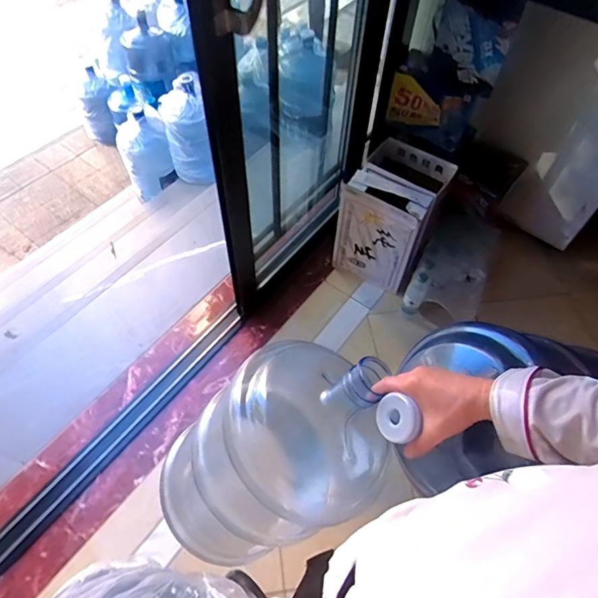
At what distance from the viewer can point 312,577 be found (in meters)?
0.433

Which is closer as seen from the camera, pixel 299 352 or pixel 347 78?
pixel 299 352

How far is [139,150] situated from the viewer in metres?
2.100

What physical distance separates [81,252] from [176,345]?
2.872ft

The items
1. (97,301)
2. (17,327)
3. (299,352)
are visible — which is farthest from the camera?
(17,327)

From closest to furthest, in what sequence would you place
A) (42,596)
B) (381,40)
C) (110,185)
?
1. (42,596)
2. (381,40)
3. (110,185)

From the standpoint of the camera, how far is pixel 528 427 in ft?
1.489

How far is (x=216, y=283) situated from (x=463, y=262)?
88.2 centimetres

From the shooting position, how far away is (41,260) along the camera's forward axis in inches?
88.13

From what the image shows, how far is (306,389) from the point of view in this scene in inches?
30.11

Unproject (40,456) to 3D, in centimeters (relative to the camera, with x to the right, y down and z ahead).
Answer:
(-76.5, 46.4, 134.3)

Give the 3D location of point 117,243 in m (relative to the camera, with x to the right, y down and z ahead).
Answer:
(-0.810, -0.246, 2.007)

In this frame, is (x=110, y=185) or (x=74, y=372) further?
(x=110, y=185)

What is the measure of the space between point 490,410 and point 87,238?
214.6cm

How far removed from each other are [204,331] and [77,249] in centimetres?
97.7

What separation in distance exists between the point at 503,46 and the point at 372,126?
547mm

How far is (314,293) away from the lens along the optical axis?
5.541 feet

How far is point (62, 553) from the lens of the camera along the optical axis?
1226 millimetres

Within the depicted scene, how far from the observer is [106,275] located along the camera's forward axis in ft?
5.892

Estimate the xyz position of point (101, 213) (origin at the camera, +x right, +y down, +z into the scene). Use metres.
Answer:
(-1.075, -0.467, 2.452)

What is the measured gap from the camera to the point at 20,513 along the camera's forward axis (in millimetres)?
1280

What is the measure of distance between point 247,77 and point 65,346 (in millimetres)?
1325

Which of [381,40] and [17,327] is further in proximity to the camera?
[17,327]
